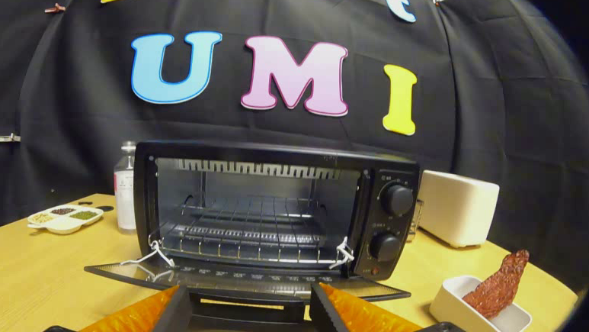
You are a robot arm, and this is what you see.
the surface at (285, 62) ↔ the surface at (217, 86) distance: 9.7 inches
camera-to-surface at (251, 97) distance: 30.3 inches
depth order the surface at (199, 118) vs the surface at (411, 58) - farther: the surface at (411, 58)
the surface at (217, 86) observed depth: 29.4 inches
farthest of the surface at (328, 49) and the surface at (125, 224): the surface at (328, 49)
